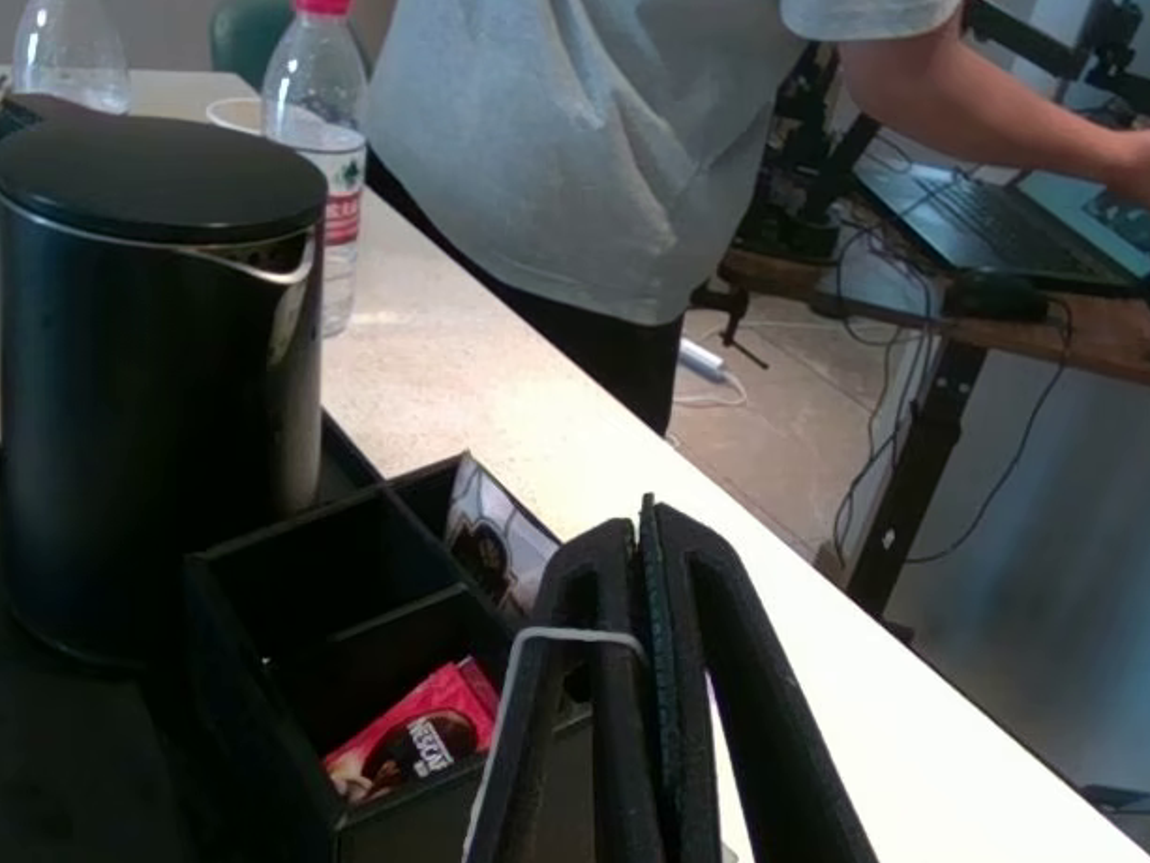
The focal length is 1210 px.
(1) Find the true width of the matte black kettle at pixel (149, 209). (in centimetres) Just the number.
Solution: 11.6
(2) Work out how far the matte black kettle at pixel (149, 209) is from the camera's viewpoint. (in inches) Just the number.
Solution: 16.0
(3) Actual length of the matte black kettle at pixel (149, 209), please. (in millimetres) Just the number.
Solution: 210
